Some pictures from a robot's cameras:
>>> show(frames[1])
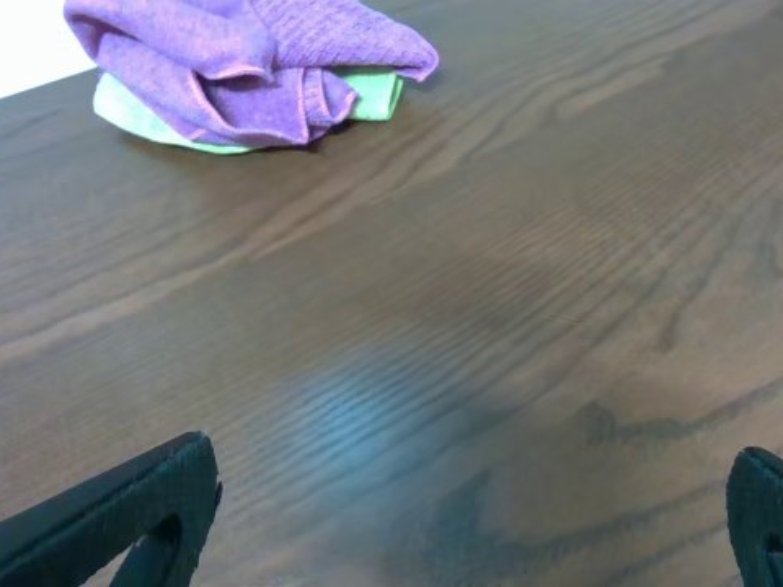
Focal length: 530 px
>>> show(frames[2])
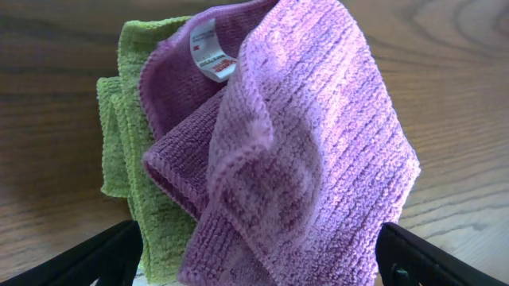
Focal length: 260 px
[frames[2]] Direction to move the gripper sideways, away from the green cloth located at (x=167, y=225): right.
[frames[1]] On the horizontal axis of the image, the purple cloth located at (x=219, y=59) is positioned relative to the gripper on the left.
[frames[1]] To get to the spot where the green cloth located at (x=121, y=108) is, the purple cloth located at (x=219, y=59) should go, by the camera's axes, 8.9cm left, 1.9cm down and 3.7cm forward.
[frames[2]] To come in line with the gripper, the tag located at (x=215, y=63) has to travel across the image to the right.
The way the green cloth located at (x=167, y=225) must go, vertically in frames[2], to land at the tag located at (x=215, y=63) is up.
